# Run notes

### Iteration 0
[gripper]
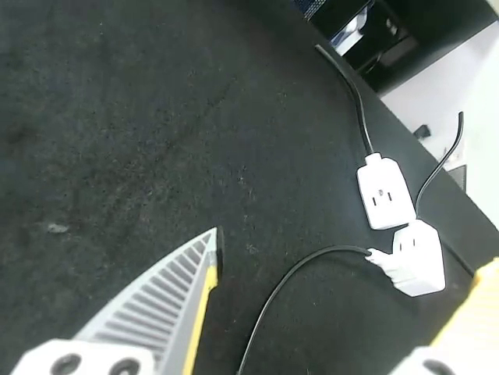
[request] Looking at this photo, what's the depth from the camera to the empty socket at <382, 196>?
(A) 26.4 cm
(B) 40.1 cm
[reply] (A)

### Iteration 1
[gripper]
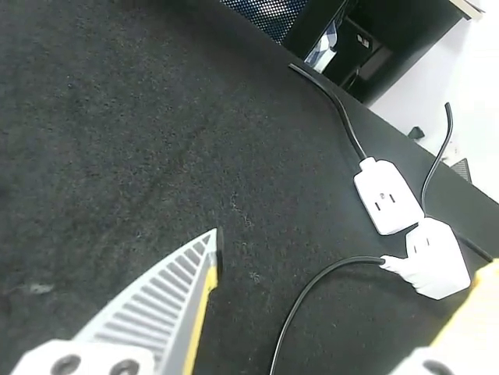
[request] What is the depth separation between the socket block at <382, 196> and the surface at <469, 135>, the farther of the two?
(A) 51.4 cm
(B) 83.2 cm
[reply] (B)

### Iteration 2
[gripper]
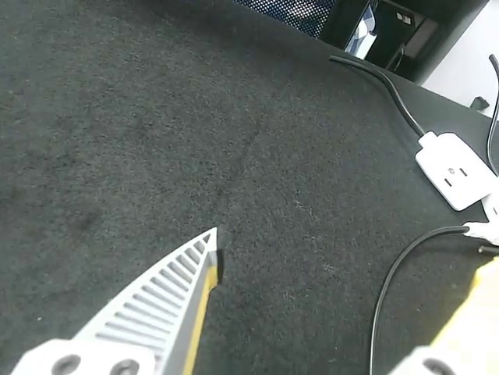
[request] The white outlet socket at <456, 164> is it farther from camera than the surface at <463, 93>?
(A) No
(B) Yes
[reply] (A)
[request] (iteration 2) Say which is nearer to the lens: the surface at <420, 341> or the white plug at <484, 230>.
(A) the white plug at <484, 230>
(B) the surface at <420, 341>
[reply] (B)
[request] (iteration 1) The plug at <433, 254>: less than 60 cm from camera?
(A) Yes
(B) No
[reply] (A)
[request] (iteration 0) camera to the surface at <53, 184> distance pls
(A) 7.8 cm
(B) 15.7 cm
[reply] (B)
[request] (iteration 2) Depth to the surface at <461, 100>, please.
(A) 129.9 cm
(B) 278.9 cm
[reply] (A)
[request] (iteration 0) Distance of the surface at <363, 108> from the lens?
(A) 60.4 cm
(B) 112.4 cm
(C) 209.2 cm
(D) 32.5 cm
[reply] (D)
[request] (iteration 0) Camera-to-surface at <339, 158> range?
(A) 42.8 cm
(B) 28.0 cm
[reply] (B)
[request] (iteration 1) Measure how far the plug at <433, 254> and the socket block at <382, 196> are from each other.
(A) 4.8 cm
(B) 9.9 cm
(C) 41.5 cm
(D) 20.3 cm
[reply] (A)
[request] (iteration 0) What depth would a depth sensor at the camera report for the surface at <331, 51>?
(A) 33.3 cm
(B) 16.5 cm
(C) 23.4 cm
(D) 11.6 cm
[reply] (A)
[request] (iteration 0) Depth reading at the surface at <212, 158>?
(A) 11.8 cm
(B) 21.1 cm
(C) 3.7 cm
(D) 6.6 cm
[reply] (B)
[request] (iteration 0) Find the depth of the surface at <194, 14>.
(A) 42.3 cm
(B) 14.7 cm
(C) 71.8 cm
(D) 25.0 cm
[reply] (D)
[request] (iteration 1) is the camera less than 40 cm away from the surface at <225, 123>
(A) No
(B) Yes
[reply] (B)
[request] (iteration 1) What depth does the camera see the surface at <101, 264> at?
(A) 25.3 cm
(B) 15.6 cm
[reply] (B)
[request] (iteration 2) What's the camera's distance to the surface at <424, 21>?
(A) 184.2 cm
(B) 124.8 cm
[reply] (B)
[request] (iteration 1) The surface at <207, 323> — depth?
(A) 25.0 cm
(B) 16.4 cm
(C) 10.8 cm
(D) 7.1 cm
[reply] (B)
